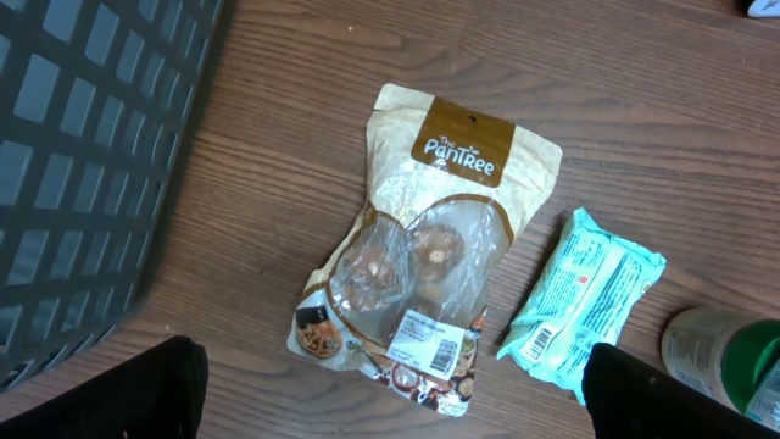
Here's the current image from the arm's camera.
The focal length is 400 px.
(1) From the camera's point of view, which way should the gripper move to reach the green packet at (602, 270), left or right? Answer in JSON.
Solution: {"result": "right"}
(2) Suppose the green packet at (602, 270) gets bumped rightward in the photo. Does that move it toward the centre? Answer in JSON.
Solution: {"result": "no"}
